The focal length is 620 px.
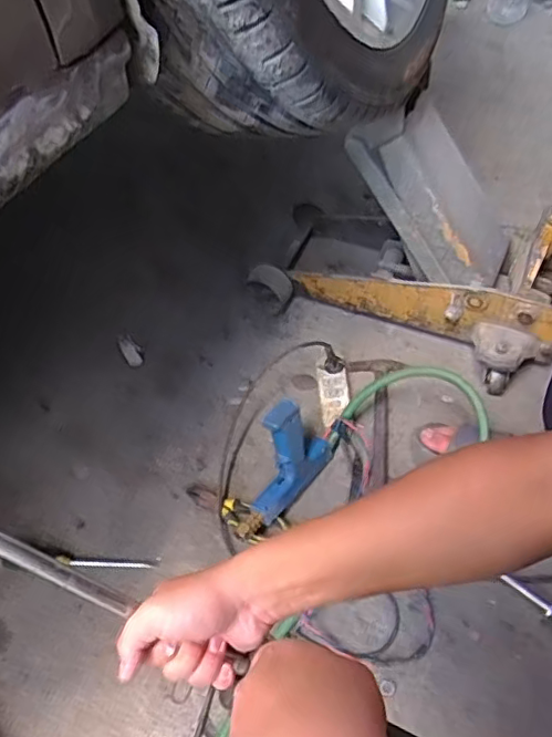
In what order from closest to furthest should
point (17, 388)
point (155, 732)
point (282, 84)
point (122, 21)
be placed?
point (122, 21)
point (282, 84)
point (155, 732)
point (17, 388)

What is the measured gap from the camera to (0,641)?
92.1 cm

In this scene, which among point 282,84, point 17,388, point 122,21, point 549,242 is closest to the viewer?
point 122,21

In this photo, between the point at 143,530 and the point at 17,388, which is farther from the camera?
the point at 17,388

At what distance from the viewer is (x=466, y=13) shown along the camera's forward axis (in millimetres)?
1980

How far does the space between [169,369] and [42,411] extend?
0.240m

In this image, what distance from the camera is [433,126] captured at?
1.005 m

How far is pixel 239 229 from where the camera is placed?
1.412m

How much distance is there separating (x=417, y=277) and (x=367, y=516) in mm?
732

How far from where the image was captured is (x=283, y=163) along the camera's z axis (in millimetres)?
1402

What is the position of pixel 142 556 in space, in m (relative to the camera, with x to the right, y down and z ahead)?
(-0.210, 0.304, 0.976)

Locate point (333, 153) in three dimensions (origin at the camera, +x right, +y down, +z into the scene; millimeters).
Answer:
(129, -447, 1365)

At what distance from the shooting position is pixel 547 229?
3.154ft

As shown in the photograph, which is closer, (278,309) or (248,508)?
(248,508)

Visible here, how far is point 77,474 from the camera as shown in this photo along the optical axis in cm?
108.4

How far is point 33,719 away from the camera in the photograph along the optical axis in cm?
84.9

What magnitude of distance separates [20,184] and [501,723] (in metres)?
0.837

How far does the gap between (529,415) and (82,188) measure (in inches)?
38.66

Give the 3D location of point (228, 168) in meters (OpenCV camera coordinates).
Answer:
(-0.096, -0.421, 1.405)

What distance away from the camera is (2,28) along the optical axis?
461mm

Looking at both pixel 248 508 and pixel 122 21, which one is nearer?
pixel 122 21

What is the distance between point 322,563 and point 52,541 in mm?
702

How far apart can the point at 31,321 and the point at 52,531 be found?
424mm
